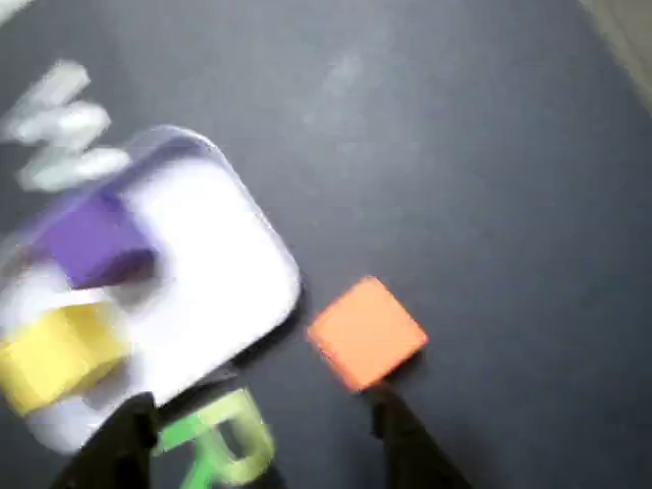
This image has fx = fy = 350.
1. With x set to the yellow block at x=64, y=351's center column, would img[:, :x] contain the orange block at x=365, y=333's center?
no
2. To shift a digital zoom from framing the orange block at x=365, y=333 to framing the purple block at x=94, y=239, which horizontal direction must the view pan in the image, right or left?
left
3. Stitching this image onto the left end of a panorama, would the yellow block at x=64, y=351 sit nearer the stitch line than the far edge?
no
